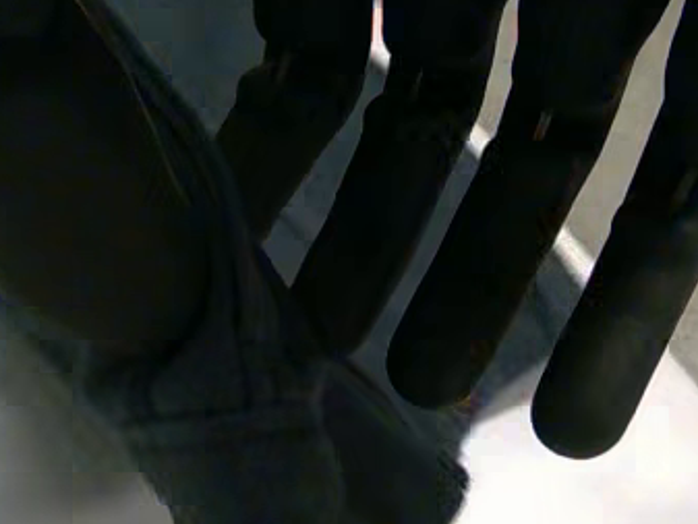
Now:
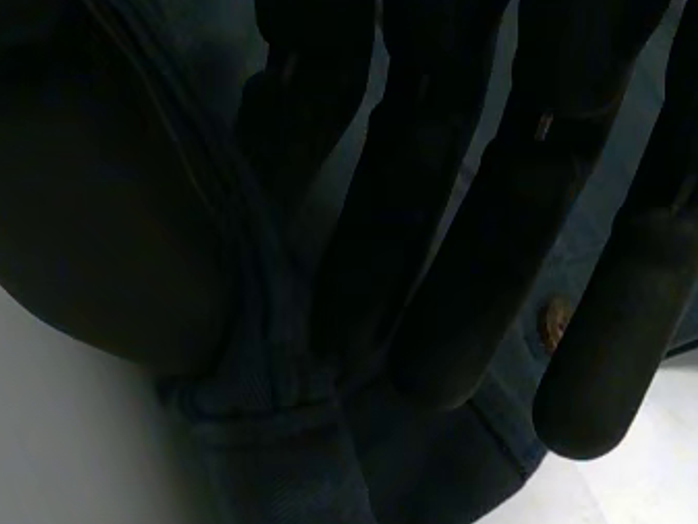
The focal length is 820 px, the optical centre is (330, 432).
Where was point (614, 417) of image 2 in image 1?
on the gripper
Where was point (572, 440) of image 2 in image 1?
on the gripper
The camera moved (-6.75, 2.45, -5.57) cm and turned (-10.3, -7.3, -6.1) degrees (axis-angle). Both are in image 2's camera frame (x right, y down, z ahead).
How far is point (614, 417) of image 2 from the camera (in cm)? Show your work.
Same point in image 1: it moves with the camera, so can't triangulate
Depth ≈ 12.2 cm
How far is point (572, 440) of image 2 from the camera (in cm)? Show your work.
Same point in image 1: it moves with the camera, so can't triangulate
Depth ≈ 12.4 cm
